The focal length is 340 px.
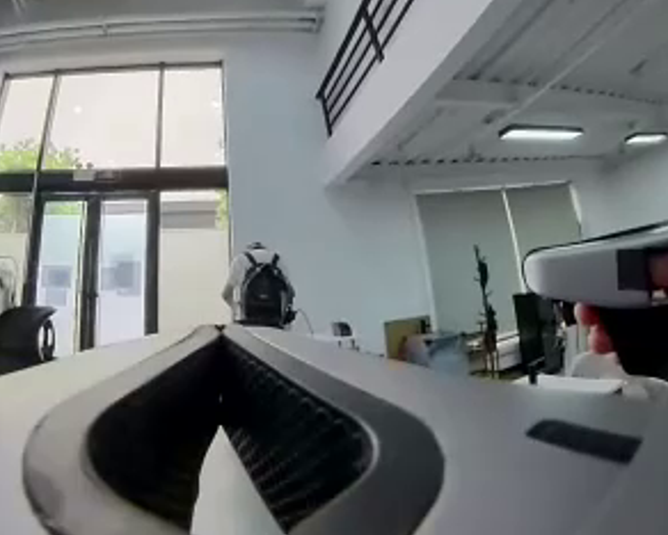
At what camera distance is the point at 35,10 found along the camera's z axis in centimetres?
289.8

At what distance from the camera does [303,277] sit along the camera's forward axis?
4.377 meters

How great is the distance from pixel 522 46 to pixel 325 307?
3.386 meters

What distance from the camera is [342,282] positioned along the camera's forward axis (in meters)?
4.533

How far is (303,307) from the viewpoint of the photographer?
435.6cm

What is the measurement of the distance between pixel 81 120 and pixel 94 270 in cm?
222.1

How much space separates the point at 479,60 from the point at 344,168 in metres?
1.801

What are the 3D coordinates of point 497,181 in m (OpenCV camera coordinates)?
(2.631, -1.208, 5.509)

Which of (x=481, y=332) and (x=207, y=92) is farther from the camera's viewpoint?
(x=481, y=332)

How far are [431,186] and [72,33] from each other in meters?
5.742

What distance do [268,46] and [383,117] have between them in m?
2.871

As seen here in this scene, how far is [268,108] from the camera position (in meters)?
4.389

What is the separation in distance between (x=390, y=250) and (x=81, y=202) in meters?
4.153

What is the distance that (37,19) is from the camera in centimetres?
292.4

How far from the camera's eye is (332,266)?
14.801 ft

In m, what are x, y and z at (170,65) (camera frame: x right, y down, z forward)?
(-2.322, -2.961, 4.095)

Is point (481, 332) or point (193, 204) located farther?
point (481, 332)

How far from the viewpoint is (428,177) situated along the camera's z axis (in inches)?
200.23

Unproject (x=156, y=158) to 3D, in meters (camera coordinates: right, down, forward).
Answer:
(-2.309, -1.369, 3.993)

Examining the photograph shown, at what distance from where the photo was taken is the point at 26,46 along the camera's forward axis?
297.5 centimetres
